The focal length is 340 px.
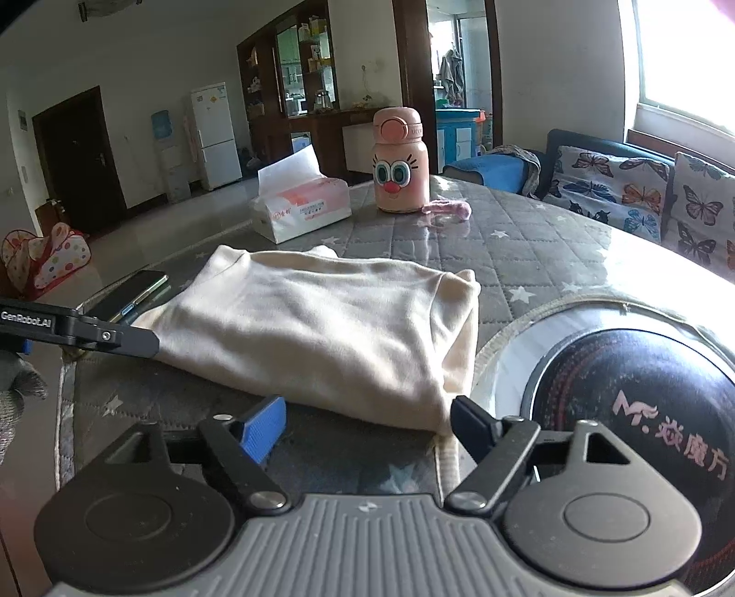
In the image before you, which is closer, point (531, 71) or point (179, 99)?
point (531, 71)

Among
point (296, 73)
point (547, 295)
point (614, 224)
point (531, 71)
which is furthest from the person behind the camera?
point (296, 73)

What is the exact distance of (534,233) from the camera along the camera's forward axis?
1.290 ft

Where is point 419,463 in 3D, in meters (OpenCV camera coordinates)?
(0.028, 0.077, 0.169)

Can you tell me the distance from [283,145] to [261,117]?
71.3cm

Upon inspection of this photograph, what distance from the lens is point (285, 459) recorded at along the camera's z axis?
17.8 centimetres

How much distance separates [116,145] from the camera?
3.254m

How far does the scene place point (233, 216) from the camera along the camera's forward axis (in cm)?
306.8

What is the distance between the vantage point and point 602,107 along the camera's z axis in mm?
1224

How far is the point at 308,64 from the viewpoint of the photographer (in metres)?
2.935

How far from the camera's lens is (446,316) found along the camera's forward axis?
9.36 inches

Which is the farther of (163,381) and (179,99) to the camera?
(179,99)

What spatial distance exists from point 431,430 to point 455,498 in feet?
0.386

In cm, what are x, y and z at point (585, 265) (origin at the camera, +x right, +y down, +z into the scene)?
(24.3, -5.9, 32.2)

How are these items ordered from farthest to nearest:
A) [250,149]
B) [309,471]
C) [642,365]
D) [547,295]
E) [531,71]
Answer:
[250,149] → [531,71] → [547,295] → [642,365] → [309,471]

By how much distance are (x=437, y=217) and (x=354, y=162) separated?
116.63 inches

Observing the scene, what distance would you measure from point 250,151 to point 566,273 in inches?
197.39

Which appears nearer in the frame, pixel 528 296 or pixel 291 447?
pixel 291 447

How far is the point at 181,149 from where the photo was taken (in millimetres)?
3808

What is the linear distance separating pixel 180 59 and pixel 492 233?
17.198ft

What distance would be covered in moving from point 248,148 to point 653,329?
201.91 inches

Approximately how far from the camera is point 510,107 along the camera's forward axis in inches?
65.19

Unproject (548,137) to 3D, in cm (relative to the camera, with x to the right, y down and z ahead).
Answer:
(98.1, -98.0, 147.1)
